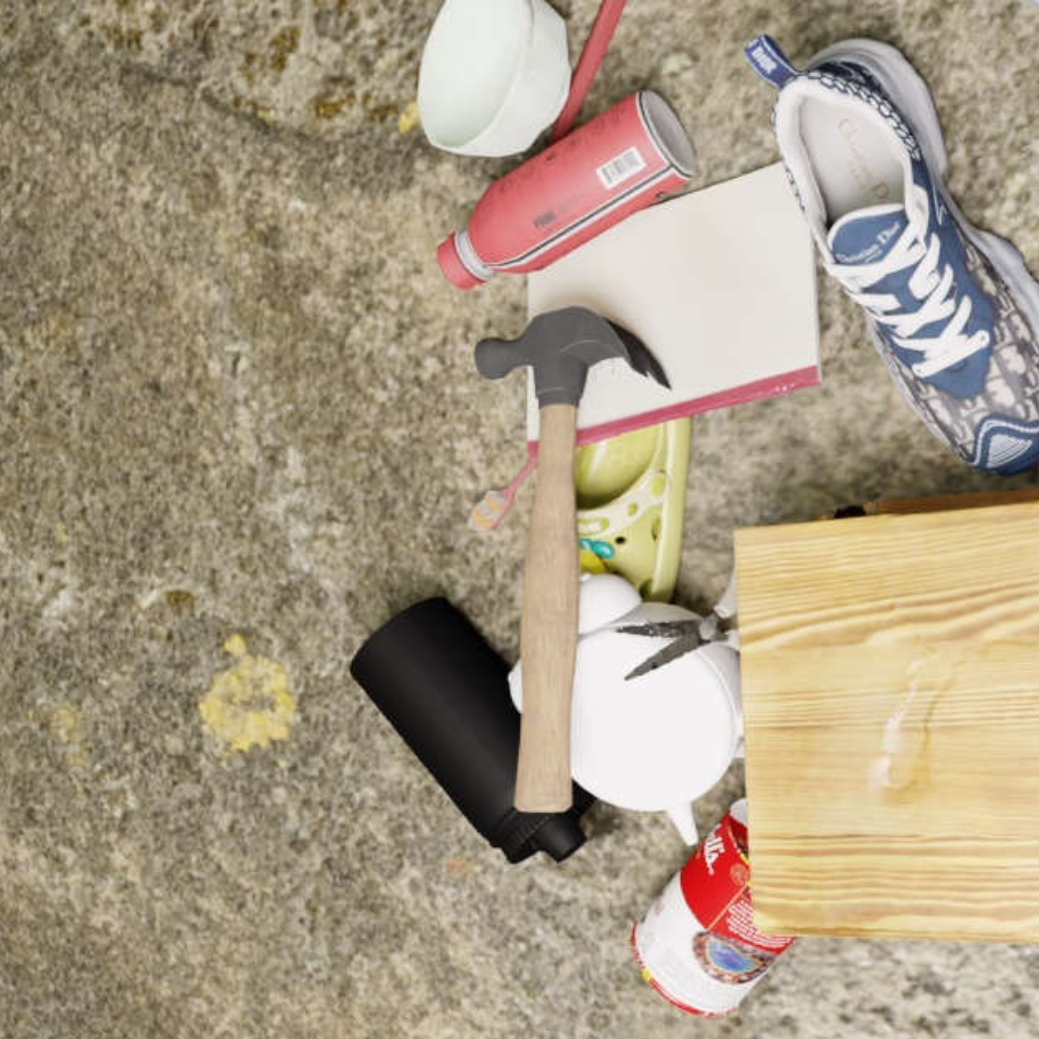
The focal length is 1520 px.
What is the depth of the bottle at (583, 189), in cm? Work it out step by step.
Edge pixels: (440, 268), (682, 126)
Actual span parallel to the image plane ~ 17.8 cm
Span in the image = sqrt((682 - 440)**2 + (268 - 126)**2) = 281 px
Depth = focal length * actual span / span in the image = 1520 * 17.8 / 281 = 96.3 cm
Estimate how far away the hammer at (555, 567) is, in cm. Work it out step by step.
Edge pixels: (527, 325), (571, 807)
Actual span parallel to the image plane ~ 29.2 cm
Span in the image = sqrt((571 - 527)**2 + (807 - 325)**2) = 484 px
Depth = focal length * actual span / span in the image = 1520 * 29.2 / 484 = 91.7 cm
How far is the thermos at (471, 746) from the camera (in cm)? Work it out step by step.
Edge pixels: (388, 619), (575, 853)
Actual span parallel to the image plane ~ 20.7 cm
Span in the image = sqrt((575 - 388)**2 + (853 - 619)**2) = 300 px
Depth = focal length * actual span / span in the image = 1520 * 20.7 / 300 = 104.9 cm
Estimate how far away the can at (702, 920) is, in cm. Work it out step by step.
Edge pixels: (747, 804), (632, 946)
Actual span parallel to the image plane ~ 11.7 cm
Span in the image = sqrt((747 - 632)**2 + (946 - 804)**2) = 183 px
Depth = focal length * actual span / span in the image = 1520 * 11.7 / 183 = 97.2 cm
